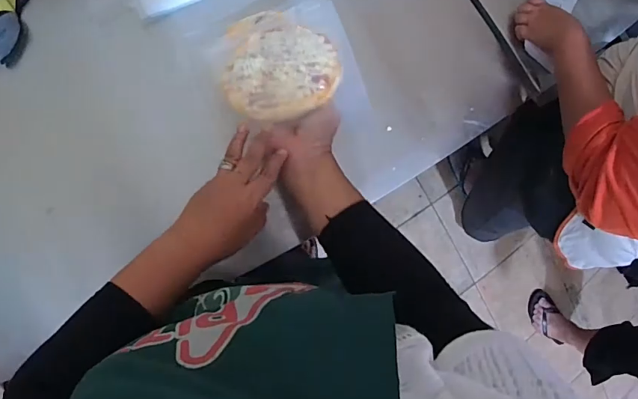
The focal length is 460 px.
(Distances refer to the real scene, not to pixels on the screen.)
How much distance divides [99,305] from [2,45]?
468 millimetres

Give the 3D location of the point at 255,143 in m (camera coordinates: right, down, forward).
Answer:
(-0.067, -0.059, 0.477)

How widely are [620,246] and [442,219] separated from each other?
77.2 cm

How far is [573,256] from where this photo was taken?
74.4cm

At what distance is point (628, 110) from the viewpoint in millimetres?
569

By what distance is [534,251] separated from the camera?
146.0 cm

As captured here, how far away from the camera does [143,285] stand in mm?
386

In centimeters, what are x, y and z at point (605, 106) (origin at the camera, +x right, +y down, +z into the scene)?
(38.7, -10.5, 51.5)

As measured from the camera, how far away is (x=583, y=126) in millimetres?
521

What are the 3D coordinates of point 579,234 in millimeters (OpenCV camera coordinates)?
(449, 75, 695)

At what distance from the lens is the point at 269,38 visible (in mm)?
558

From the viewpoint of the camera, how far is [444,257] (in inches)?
55.92

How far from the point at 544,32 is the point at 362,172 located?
361mm

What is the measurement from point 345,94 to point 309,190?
0.191 metres

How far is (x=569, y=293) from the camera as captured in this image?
1479mm

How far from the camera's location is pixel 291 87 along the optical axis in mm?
519
